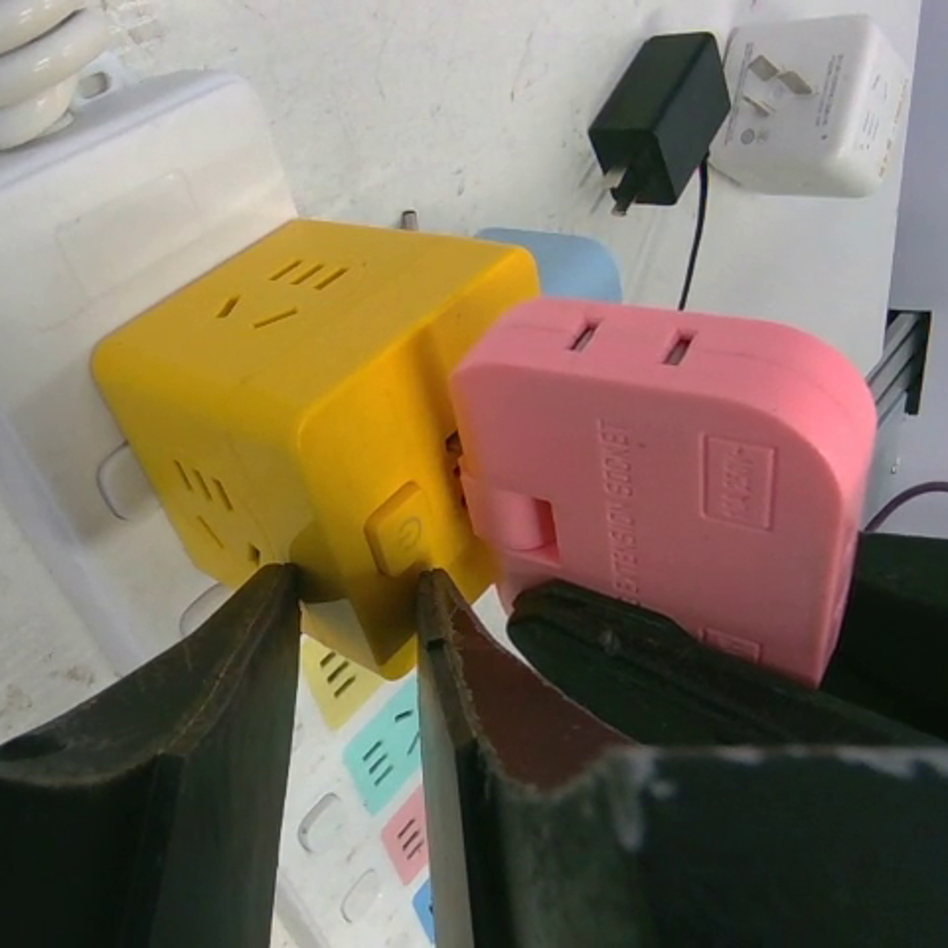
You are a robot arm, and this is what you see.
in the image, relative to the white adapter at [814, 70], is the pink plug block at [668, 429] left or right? left
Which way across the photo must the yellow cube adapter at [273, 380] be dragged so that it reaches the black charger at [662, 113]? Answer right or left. right
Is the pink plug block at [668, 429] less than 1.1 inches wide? no
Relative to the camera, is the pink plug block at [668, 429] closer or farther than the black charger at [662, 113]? closer
